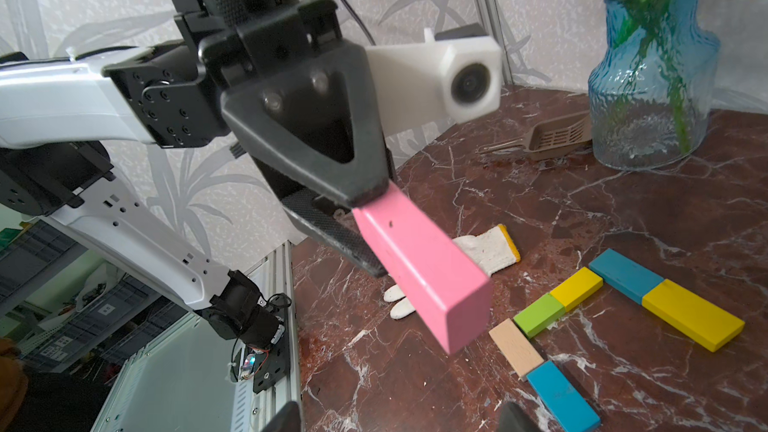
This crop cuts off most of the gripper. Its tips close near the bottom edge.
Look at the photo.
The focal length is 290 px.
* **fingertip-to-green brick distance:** 285 millimeters
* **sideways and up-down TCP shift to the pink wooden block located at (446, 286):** 12 millimeters to the right / 47 millimeters up
